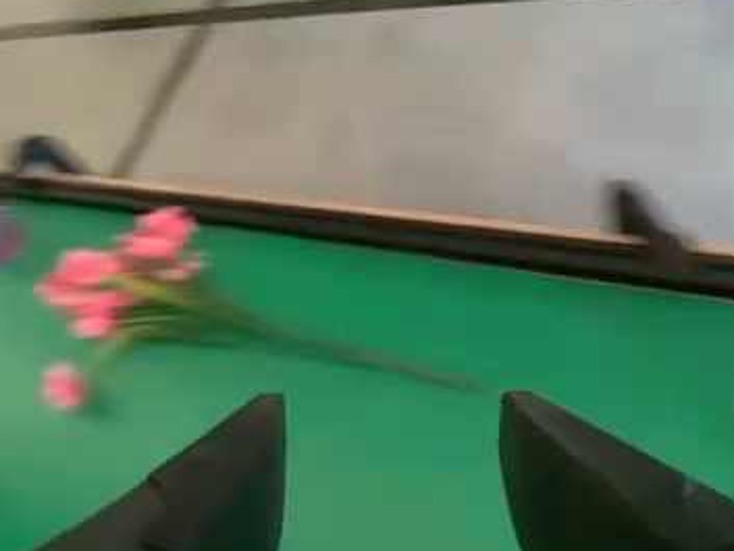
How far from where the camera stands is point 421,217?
1.704 ft

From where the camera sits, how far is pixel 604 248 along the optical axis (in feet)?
1.48

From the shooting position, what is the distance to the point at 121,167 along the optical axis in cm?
206.4

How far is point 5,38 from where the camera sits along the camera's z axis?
2792mm

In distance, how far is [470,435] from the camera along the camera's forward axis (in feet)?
1.43

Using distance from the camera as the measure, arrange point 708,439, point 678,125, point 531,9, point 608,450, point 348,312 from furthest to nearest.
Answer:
1. point 531,9
2. point 678,125
3. point 348,312
4. point 708,439
5. point 608,450

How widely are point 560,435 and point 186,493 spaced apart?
48mm

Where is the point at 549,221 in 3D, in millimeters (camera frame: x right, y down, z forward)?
(381, -112, 1444)

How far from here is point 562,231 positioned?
0.47 meters

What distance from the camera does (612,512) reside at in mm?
74

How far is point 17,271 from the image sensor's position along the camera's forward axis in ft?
2.23

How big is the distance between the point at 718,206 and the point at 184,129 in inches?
57.05

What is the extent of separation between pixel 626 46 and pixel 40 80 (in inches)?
80.59

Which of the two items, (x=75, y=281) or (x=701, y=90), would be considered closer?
(x=75, y=281)

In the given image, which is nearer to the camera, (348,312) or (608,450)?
(608,450)

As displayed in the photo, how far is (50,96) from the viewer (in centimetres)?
241.4

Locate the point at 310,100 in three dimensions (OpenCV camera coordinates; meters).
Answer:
(-0.159, -0.484, 1.896)

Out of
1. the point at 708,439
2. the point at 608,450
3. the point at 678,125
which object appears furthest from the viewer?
the point at 678,125

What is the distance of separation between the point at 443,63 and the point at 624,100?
0.48m

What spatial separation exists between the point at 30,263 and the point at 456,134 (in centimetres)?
116.7

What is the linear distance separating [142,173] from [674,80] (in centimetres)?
143.3

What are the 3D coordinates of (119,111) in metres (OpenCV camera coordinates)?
(-0.820, -0.542, 2.213)

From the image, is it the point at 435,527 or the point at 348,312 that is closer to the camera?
the point at 435,527
